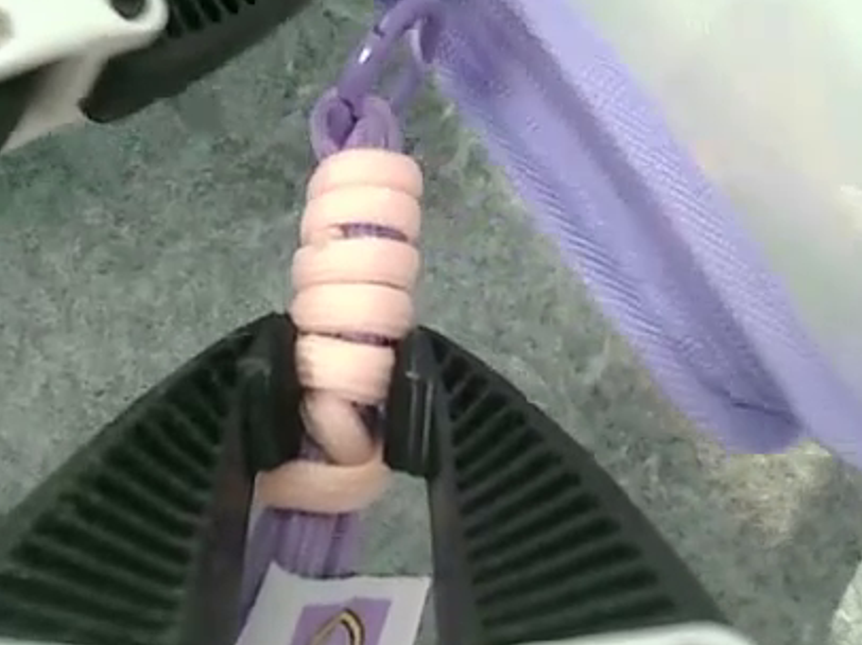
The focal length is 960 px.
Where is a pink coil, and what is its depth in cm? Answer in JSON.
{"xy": [355, 268], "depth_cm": 12.2}
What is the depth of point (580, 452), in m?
0.103
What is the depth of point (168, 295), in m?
0.265
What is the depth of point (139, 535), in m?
0.089
